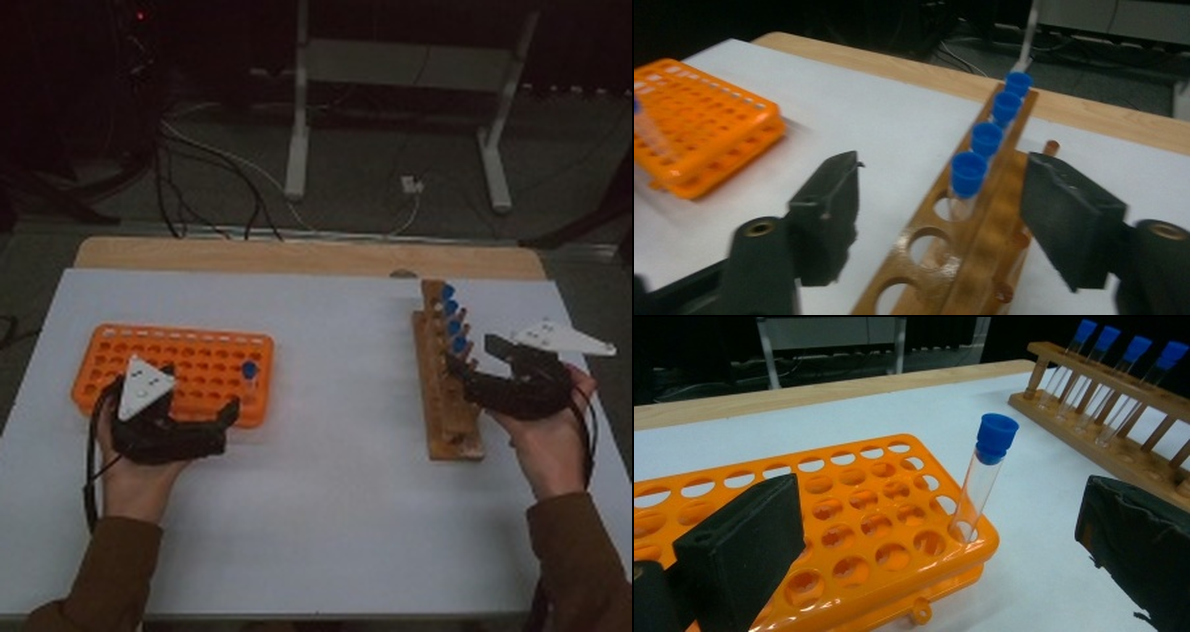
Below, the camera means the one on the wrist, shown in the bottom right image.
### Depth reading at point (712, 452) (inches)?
around 10.5 inches

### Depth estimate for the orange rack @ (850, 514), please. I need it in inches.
around 6.7 inches

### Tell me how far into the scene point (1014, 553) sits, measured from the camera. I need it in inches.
around 8.6 inches

